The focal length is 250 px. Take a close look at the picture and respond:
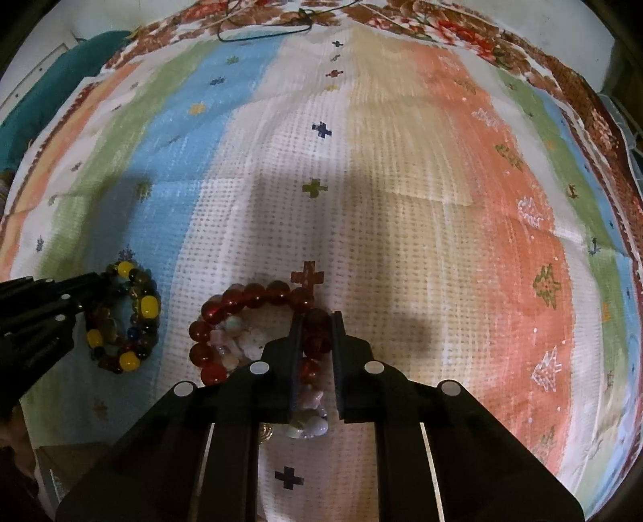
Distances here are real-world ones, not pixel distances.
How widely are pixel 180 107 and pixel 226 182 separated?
0.513ft

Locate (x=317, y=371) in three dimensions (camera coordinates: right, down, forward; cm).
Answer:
(-0.2, 5.4, 11.4)

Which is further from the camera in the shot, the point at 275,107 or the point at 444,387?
the point at 275,107

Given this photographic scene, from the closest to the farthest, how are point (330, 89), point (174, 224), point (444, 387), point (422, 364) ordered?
1. point (444, 387)
2. point (422, 364)
3. point (174, 224)
4. point (330, 89)

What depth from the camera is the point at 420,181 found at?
0.159 meters

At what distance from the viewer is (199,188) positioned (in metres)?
0.157

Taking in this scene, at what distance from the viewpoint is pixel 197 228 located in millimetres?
146

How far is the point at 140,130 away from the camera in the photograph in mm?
194

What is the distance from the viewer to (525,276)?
137 mm

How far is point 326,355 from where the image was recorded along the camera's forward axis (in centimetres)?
11.8

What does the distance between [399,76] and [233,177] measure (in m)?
0.239

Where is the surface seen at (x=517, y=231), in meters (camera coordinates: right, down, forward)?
(0.155, -0.025, 0.150)

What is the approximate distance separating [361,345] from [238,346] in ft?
0.216

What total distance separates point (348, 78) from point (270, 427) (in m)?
0.304

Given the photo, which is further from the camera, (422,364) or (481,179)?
(481,179)

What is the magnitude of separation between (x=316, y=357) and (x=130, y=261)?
0.481 ft

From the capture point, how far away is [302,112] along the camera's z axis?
0.590 ft

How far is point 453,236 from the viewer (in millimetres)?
145

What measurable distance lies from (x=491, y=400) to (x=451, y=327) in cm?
6.0

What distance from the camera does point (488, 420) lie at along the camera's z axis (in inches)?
1.83

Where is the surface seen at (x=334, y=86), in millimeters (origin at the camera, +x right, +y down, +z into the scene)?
(13, -174, 199)

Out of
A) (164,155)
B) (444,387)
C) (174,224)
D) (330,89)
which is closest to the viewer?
(444,387)

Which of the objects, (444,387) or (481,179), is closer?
(444,387)
